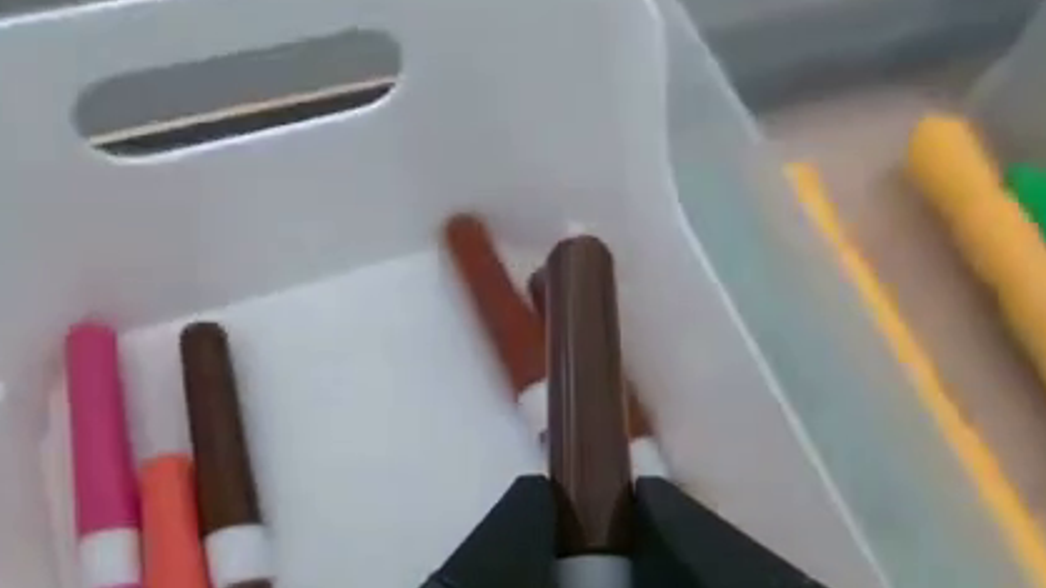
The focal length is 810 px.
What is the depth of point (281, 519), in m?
0.171
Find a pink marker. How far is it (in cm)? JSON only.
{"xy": [93, 461], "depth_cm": 16.8}
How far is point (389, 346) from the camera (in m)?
0.189
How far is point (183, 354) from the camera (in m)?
0.179
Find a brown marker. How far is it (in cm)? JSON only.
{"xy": [581, 349], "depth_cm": 10.9}
